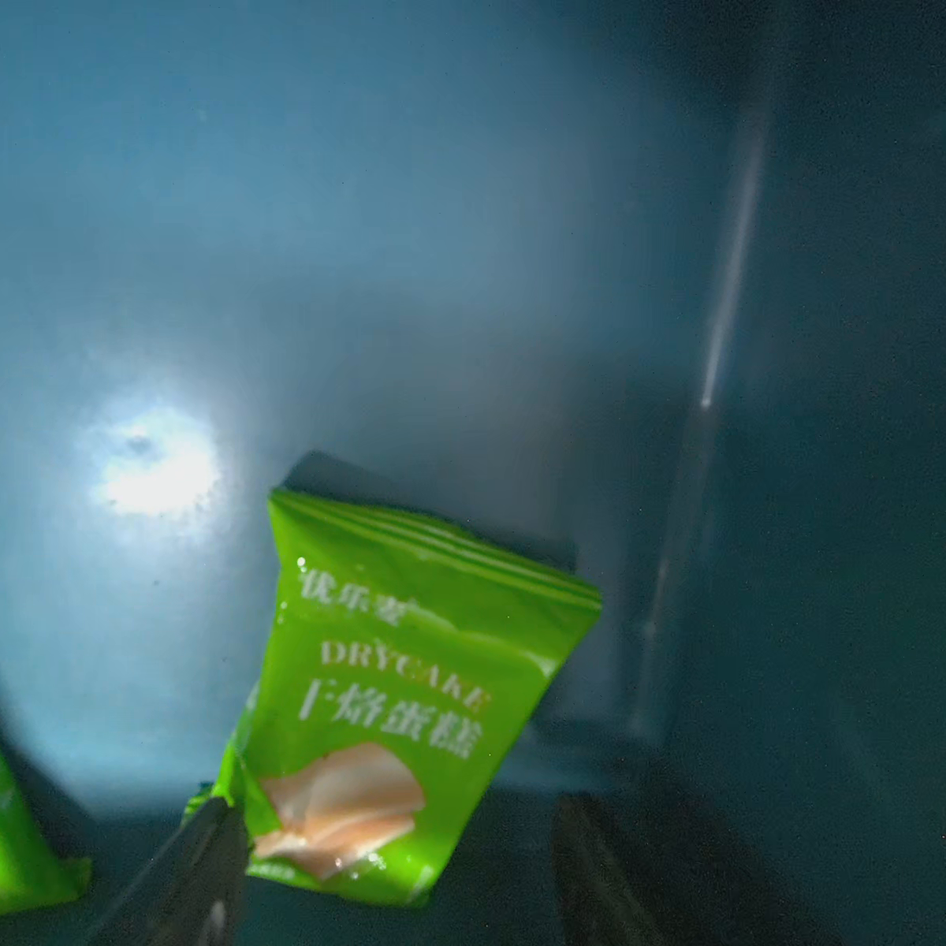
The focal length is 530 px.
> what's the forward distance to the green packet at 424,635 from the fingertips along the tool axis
0.6 centimeters
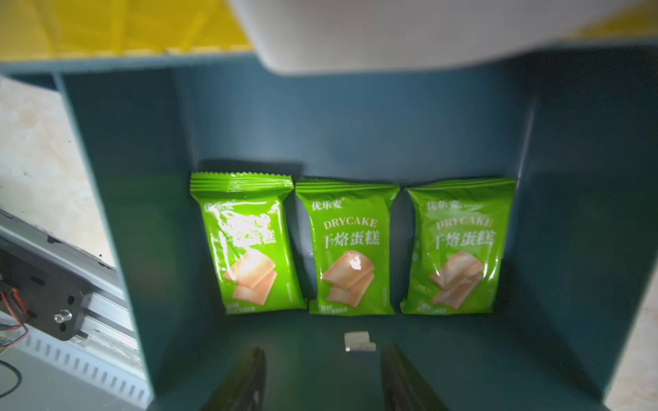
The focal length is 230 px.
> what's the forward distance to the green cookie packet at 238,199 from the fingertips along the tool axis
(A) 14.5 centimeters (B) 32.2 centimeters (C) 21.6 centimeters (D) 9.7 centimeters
(D) 9.7 centimeters
